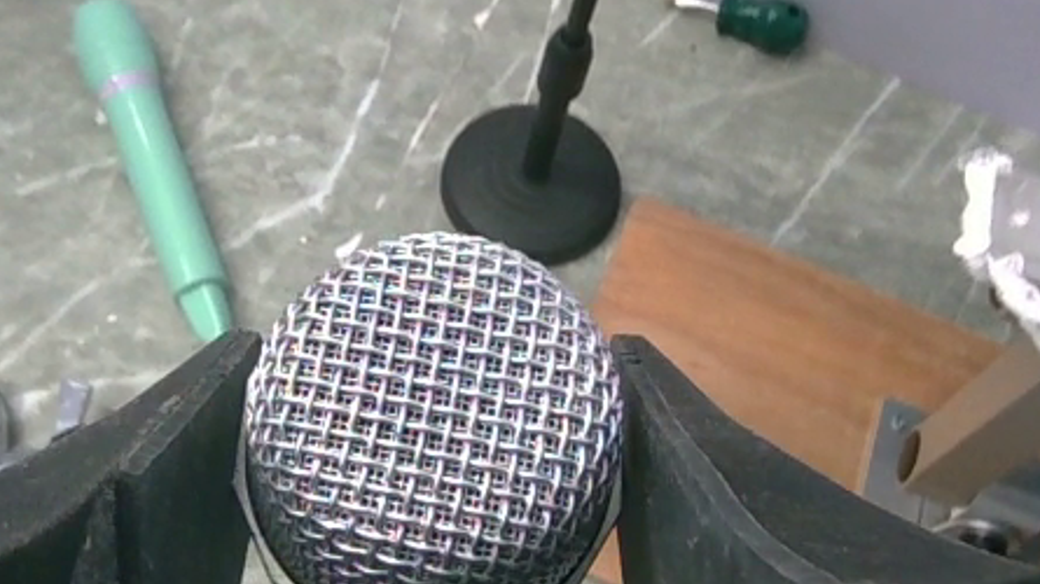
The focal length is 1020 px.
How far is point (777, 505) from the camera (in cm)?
8.3
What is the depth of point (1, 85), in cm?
63.0
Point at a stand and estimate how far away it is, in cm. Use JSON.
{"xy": [531, 188], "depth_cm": 60.7}
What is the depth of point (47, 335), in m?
0.558
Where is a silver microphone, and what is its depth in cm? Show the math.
Location: (435, 409)
Opposite edges: (243, 423), (621, 467)
Span in the image = sqrt((621 - 243)^2 + (467 - 423)^2) = 381 px
Actual span ≈ 4.5 cm
Depth = focal length * actual span / span in the image = 1020 * 4.5 / 381 = 12.0 cm
